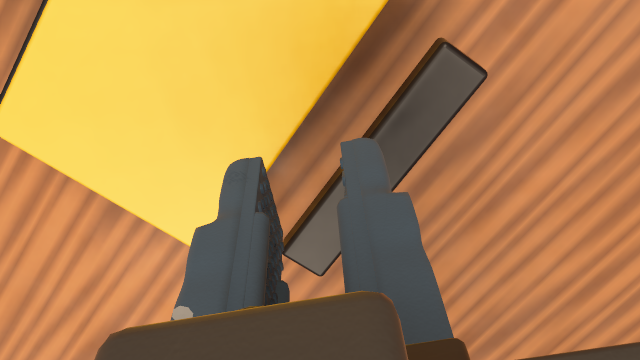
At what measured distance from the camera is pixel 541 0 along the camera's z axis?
0.236 m

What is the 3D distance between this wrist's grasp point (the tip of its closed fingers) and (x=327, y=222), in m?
0.050

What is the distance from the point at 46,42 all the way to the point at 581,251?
26.6 centimetres

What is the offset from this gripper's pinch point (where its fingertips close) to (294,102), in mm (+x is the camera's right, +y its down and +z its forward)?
(-7, -32, 48)

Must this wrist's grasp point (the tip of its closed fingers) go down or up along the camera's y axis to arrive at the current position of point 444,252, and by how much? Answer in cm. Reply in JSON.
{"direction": "down", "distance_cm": 3.6}

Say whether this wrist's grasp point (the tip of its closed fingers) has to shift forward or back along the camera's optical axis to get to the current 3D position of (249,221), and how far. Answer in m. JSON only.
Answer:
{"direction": "back", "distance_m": 0.033}

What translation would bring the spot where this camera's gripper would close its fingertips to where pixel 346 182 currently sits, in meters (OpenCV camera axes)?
(0.009, -0.002, -0.026)

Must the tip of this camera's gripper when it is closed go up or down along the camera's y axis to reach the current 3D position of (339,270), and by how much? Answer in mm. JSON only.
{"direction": "down", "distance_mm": 46}

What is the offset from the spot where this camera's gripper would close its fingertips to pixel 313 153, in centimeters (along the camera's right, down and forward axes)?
(0.0, -1.6, 11.0)

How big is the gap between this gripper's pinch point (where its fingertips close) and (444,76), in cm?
6.3

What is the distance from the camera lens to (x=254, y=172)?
144mm

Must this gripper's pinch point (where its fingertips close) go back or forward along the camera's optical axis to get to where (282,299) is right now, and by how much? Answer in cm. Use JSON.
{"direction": "back", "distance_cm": 2.3}

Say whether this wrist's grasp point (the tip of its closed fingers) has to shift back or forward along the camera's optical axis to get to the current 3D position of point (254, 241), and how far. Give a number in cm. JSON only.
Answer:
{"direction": "back", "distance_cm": 3.9}

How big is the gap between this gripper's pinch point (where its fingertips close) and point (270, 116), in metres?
0.060

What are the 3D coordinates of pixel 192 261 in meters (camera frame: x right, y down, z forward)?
(-0.027, 0.017, 0.116)

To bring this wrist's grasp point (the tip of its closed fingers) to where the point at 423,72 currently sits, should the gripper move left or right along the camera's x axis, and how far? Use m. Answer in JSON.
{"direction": "right", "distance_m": 0.037}

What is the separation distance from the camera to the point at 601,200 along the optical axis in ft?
0.897

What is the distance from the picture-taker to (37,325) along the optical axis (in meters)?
0.316

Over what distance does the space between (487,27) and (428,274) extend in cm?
17.3

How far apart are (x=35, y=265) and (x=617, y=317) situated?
32.1cm
